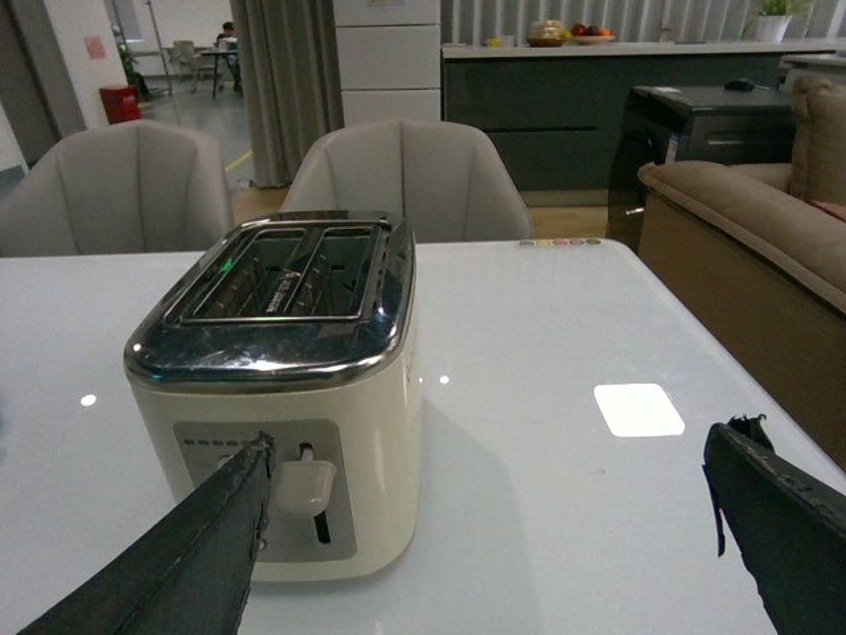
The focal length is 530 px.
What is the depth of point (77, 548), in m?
0.389
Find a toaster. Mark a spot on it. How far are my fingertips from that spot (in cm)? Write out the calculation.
Where the fingertips would meet: at (466, 441), depth ~ 10.0 cm
Toaster: at (283, 338), depth ~ 27.0 cm
Forward = object depth - fingertip depth = 27.0 - 10.0 = 17.0 cm
Right of the fingertips ~ -8.0 cm
Down from the fingertips ~ -1.5 cm
Straight-line distance = sqrt(forward**2 + right**2 + down**2) = sqrt(17.0**2 + (-8.0)**2 + (-1.5)**2) = 18.8 cm
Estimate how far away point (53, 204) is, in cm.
101.9
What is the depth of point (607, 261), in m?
0.803
